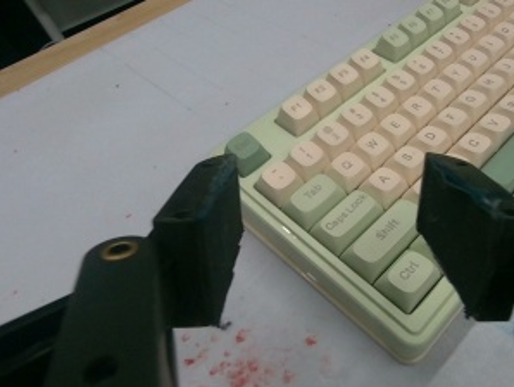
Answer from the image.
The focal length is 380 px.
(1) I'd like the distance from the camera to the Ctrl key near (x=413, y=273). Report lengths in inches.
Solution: 5.9 in.
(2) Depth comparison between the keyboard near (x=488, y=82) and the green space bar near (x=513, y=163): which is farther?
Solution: The keyboard.
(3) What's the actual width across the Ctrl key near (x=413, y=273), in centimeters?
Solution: 2.2 cm.
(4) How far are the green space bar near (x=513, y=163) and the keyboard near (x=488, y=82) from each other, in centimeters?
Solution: 6.2 cm.
